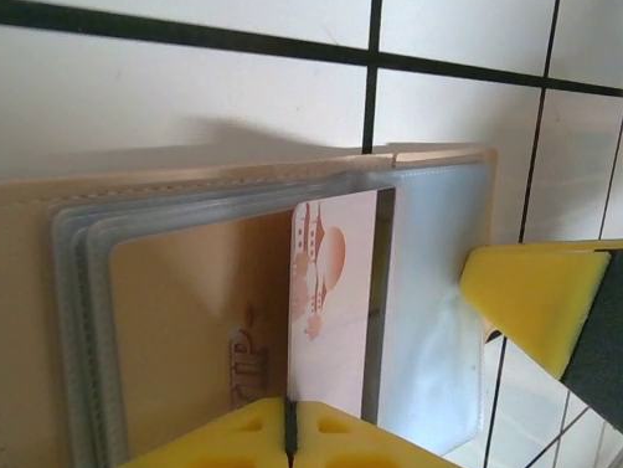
For the white credit card near (334, 319) and the tan card holder near (14, 319), whose distance to the camera is larger? Answer in a sentence.
Answer: Seen from the camera, of the white credit card near (334, 319) and the tan card holder near (14, 319) the further one is the white credit card.
Point (526, 118) and point (35, 225): which of them is farther from the lens? Answer in a sentence.
Answer: In this photo, of point (526, 118) and point (35, 225), the more distant one is point (526, 118).
Find the depth of point (498, 196). Answer in a sentence.
Answer: From the lens, point (498, 196) is about 0.182 m away.
Distance of the white credit card near (334, 319) relative to the tan card holder near (14, 319)? Answer in a sentence.
Answer: As the crow flies, the tan card holder near (14, 319) to the white credit card near (334, 319) is 0.065 m.
Is point (253, 11) more remote from the camera than point (356, 176)? True or false?
Answer: false
Can you tell how far point (135, 20) is from the camera? Answer in a sentence.
Answer: The distance between the camera and point (135, 20) comes out to 0.081 m.
Distance of point (498, 196) relative to point (253, 11)? Answer in a sentence.
Answer: A straight line from point (253, 11) to point (498, 196) would be 0.121 m long.
